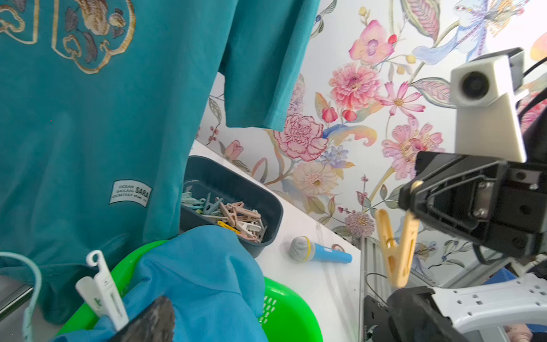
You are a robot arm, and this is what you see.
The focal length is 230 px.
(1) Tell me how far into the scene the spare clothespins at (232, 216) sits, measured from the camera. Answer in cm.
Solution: 50.1 centimeters
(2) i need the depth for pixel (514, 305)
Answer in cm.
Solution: 31.0 centimeters
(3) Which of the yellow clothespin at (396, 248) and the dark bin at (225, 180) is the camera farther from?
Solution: The dark bin
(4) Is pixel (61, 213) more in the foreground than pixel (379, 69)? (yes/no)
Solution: Yes
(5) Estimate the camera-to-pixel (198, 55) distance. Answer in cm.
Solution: 23.3 centimeters
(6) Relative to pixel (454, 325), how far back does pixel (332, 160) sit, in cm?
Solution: 35.0 centimeters
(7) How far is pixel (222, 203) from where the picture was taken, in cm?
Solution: 51.7 centimeters
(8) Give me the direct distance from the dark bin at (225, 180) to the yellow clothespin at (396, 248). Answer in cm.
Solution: 43.8 centimeters
